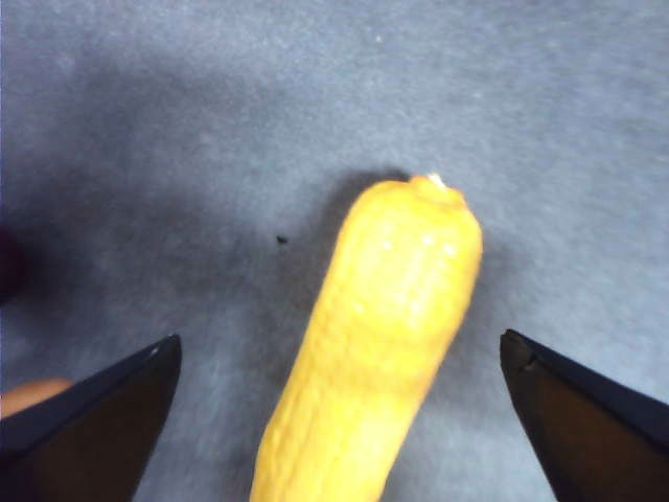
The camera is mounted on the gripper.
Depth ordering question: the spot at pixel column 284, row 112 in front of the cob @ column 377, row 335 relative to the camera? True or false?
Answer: false
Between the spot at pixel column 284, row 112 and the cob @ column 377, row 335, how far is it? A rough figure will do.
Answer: about 4 inches
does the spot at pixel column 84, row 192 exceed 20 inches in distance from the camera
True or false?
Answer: false
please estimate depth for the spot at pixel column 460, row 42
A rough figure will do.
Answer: about 6 inches
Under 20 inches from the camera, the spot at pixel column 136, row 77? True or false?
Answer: true
